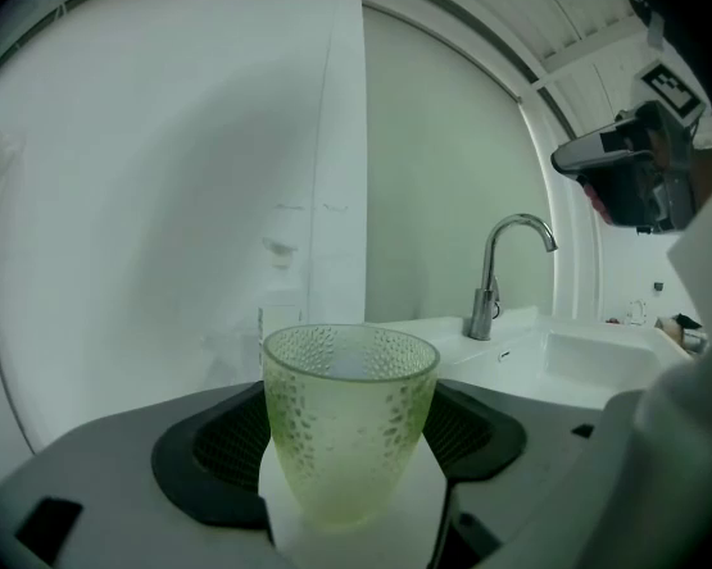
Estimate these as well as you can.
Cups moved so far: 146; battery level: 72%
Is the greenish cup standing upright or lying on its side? Standing upright
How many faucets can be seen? There is one faucet.
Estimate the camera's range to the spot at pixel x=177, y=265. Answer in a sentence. The spot at pixel x=177, y=265 lies at roughly 0.221 meters from the camera.
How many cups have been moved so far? So far, 146 cups have been moved.
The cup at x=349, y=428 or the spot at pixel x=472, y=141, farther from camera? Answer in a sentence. Comparing how far the cup at x=349, y=428 and the spot at pixel x=472, y=141 are from the camera, the farther is the spot at pixel x=472, y=141.
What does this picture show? A translucent greenish cup with a bumpy texture is in front of the gripper, with a white sink and a curved metal faucet behind it.
